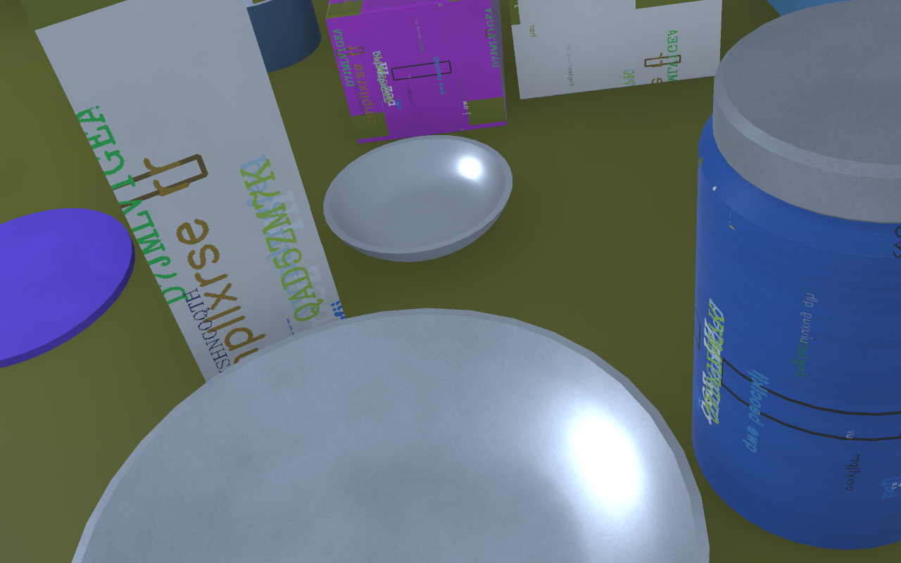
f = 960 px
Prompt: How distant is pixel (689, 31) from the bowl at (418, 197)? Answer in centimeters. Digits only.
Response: 15.2

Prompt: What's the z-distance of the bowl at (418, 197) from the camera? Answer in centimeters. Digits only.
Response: 42.6

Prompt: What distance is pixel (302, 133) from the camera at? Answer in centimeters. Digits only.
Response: 48.8

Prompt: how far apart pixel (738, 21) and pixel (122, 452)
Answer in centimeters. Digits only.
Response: 36.9

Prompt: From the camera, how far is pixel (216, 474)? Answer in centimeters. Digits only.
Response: 31.3

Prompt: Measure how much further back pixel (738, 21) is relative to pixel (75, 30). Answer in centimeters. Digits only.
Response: 23.8

